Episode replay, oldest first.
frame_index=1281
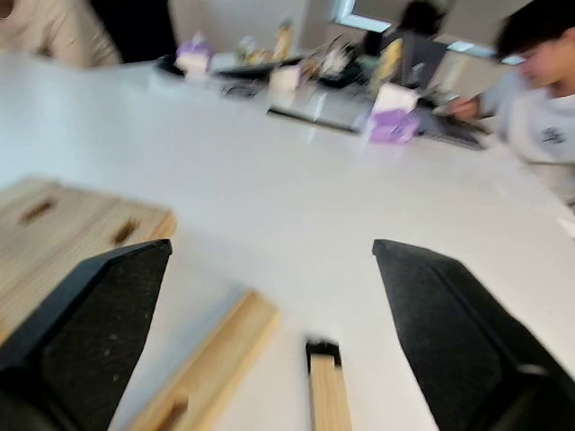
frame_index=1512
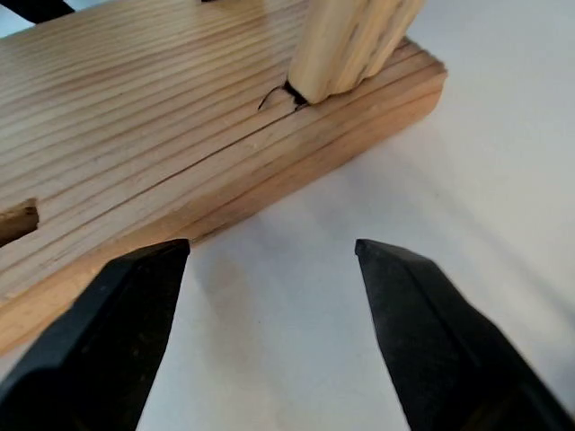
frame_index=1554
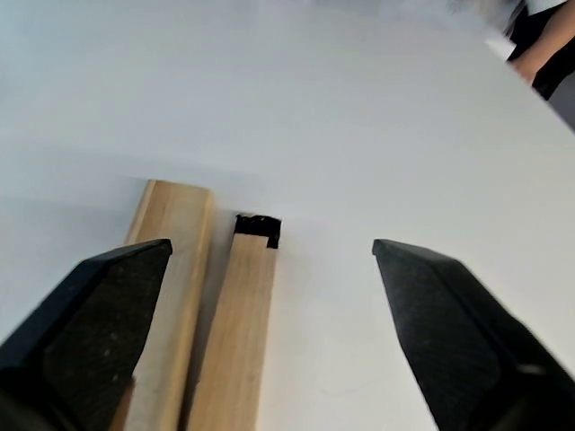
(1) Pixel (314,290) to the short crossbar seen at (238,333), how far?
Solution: Around 5.1 centimeters, point to point.
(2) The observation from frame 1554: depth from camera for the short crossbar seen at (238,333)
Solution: Approximately 12.0 centimeters.
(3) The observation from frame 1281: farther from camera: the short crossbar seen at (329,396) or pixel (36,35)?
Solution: Pixel (36,35).
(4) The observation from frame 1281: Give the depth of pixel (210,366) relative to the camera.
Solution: 17.0 centimeters or so.
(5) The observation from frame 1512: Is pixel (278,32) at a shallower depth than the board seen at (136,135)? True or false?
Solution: False.
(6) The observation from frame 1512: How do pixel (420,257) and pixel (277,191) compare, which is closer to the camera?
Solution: Should be pixel (420,257).
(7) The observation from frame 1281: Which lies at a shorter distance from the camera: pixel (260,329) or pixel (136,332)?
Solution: I'd say pixel (136,332).
